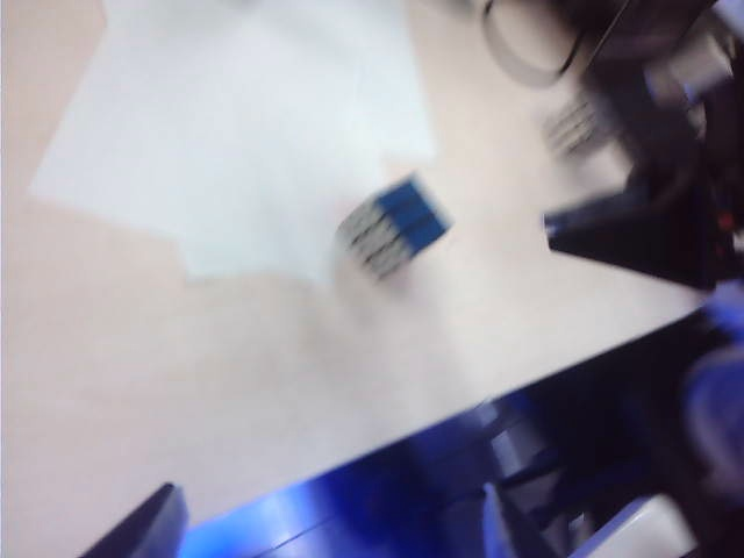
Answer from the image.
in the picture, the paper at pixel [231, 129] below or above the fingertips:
Above
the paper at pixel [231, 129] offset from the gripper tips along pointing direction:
36.9 centimetres
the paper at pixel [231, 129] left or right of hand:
Left
